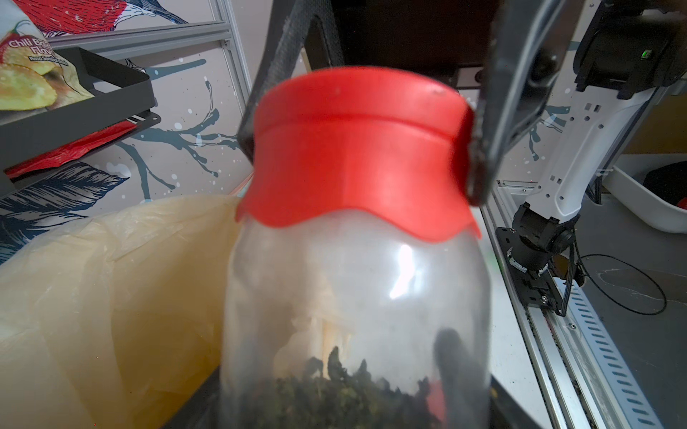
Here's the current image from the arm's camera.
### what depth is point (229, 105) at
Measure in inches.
about 28in

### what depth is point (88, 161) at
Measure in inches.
about 17in

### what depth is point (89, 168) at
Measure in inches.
about 17in

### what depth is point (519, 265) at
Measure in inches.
about 20in

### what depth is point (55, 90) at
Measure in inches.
about 10in

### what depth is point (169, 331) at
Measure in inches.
about 11in

